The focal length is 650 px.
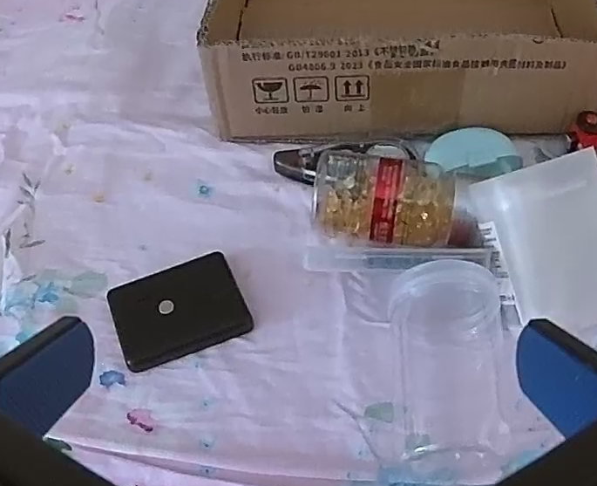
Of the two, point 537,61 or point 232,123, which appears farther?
point 232,123

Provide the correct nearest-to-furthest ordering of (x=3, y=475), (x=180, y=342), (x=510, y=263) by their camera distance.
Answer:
(x=3, y=475)
(x=510, y=263)
(x=180, y=342)

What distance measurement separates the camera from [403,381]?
0.993 ft

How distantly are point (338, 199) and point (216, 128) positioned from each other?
0.353 feet

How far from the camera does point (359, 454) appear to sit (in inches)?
11.12

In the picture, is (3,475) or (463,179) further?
(463,179)

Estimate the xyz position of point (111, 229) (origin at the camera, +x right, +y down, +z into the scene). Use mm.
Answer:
(-108, -6, 365)

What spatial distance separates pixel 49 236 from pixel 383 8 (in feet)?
0.97

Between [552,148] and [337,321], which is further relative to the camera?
[552,148]

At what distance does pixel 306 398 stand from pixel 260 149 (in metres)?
0.17

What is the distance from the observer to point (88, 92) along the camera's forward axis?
435 mm

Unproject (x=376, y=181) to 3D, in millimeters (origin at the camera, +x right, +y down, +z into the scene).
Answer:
(39, -31, 323)

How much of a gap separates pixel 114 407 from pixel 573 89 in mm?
311

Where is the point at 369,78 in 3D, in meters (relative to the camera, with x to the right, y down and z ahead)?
(0.041, -0.093, 0.358)

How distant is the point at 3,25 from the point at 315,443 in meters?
0.44

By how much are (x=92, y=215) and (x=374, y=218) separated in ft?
0.55

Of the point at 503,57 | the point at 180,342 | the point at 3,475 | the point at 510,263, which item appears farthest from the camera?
the point at 503,57

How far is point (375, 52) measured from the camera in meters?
0.34

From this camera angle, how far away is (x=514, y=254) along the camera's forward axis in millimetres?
284

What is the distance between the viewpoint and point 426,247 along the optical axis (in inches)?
12.93

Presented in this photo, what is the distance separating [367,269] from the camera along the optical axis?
0.34 meters

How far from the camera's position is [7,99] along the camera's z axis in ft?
1.44

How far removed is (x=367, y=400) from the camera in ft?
0.98
